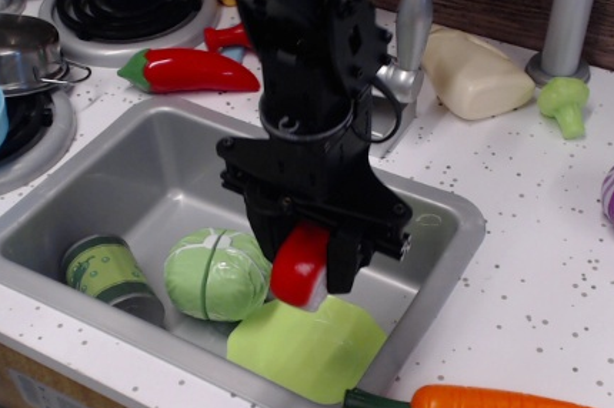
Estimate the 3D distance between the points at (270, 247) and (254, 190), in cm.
3.5
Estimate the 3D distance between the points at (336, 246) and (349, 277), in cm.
2.3
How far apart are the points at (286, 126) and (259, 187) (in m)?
0.064
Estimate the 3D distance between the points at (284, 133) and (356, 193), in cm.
5.4
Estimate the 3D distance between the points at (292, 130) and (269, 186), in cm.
6.5
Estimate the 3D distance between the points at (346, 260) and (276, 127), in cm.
8.2
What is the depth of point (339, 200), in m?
0.396
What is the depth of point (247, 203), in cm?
41.9
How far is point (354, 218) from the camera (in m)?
0.403
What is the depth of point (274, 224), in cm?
43.5
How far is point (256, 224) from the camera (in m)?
0.429
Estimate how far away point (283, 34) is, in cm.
34.5
